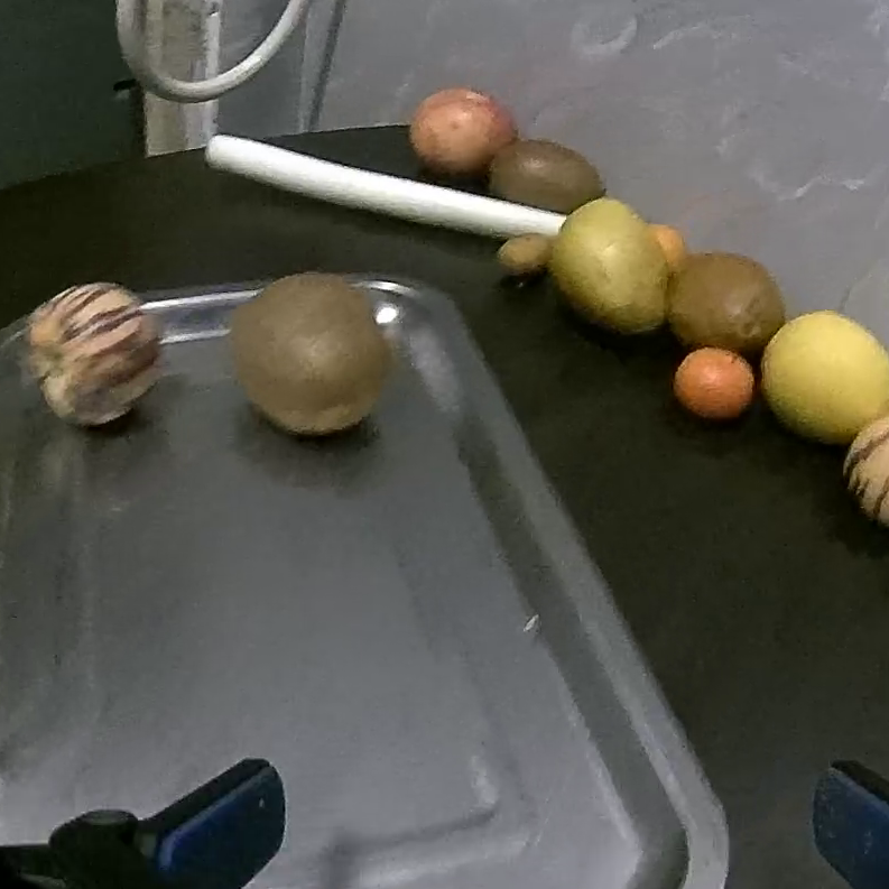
From this photo, how wide is the brown fruit at <724, 303>? Use mm. Answer in a sentence. The physical width of the brown fruit at <724, 303> comes out to 52 mm.
So which is further, the metal tray at <382, 611> or the white tube at <414, 201>? Answer in a sentence. Depth comparison of the metal tray at <382, 611> and the white tube at <414, 201>: the farther is the white tube.
How far from the camera would you say the brown fruit at <724, 303> is? Use mm. Answer in a sentence. The brown fruit at <724, 303> has a depth from the camera of 343 mm.
